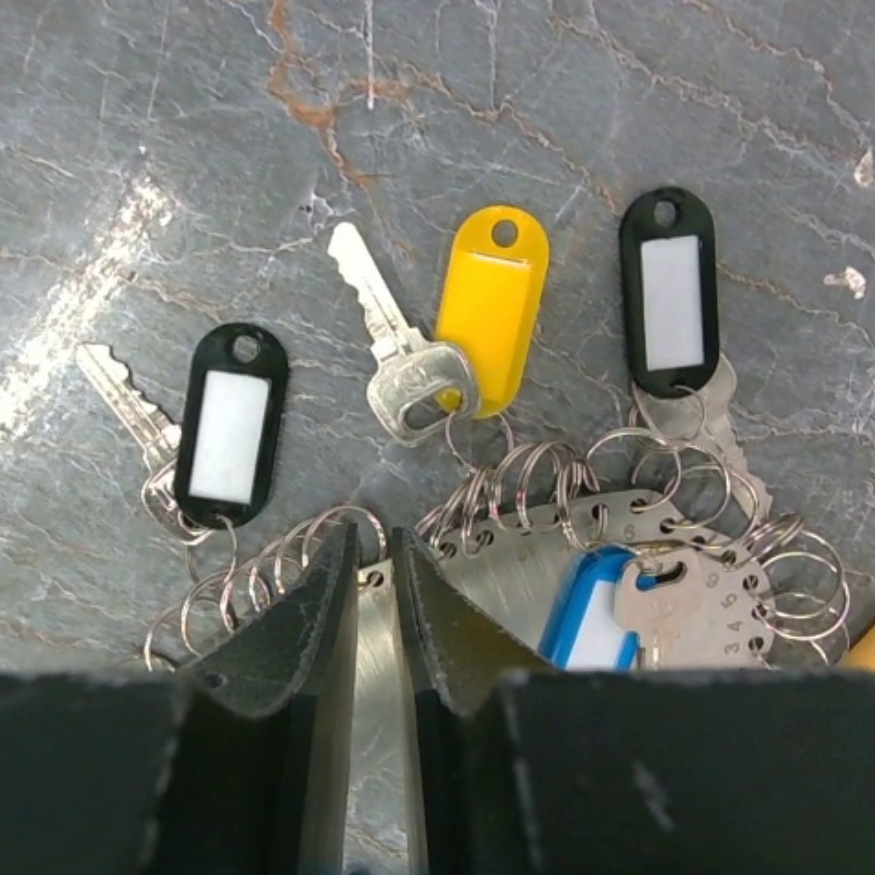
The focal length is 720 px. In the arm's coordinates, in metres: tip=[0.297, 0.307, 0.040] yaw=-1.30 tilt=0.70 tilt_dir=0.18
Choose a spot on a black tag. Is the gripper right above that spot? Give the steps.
Black tag: pixel (237, 380)
Spot straight below the gripper: (367, 509)
Gap right in the picture ≈ -0.030 m
Gap up in the picture ≈ 0.031 m
Picture right, in the arm's axes = (cos(yaw), sin(yaw)) = (cos(-1.30), sin(-1.30)) = (0.267, -0.964)
Picture up, in the arm's axes = (-sin(yaw), cos(yaw)) = (0.964, 0.267)
Move = gap right · picture right + gap up · picture up = -0.030 · (0.267, -0.964) + 0.031 · (0.964, 0.267) = (0.022, 0.037) m
New position = tip + move = (0.297, 0.307) + (0.022, 0.037) = (0.319, 0.344) m
Distance to move = √(0.022² + 0.037²) = 0.043 m
Lined up (within 0.02 m)? 0.043 ≥ 0.02, so no
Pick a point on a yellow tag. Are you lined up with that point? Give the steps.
Yellow tag: pixel (494, 279)
Spot straight below the gripper: (367, 509)
Gap right in the picture ≈ 0.028 m
Gap up in the picture ≈ 0.053 m
Picture right, in the arm's axes = (cos(yaw), sin(yaw)) = (cos(-1.30), sin(-1.30)) = (0.267, -0.964)
Picture up, in the arm's axes = (-sin(yaw), cos(yaw)) = (0.964, 0.267)
Move = gap right · picture right + gap up · picture up = 0.028 · (0.267, -0.964) + 0.053 · (0.964, 0.267) = (0.059, -0.013) m
New position = tip + move = (0.297, 0.307) + (0.059, -0.013) = (0.356, 0.294) m
Distance to move = √(0.059² + (-0.013)²) = 0.060 m
Lined up (within 0.02 m)? 0.060 ≥ 0.02, so no
